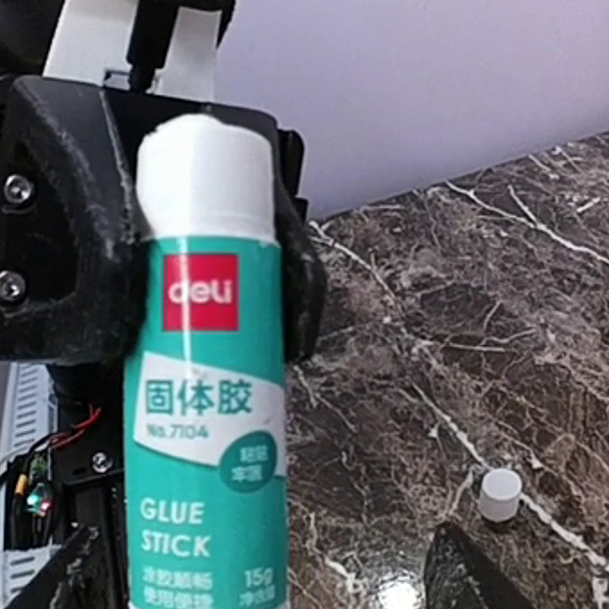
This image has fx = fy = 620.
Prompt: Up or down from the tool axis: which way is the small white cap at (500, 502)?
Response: down

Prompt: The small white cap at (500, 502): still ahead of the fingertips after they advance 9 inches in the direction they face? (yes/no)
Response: no

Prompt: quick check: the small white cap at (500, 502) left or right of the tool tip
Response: right

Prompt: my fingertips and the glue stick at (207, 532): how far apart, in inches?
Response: 1.1 inches

